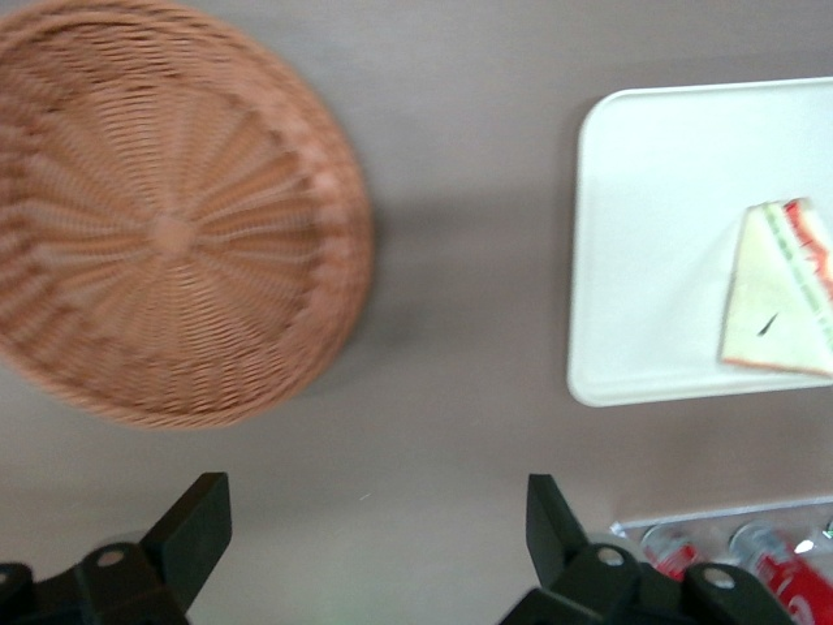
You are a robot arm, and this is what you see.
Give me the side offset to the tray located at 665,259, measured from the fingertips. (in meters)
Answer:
Right 0.221 m
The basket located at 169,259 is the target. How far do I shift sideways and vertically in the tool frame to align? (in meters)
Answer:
Left 0.183 m; up 0.060 m
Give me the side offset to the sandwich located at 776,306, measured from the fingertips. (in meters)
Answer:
Right 0.329 m
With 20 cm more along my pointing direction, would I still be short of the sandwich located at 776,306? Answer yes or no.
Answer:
Yes
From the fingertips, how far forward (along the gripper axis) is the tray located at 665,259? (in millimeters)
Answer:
273 mm
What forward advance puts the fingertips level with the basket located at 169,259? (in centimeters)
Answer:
24.5 cm
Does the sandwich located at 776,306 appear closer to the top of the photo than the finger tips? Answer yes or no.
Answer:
Yes
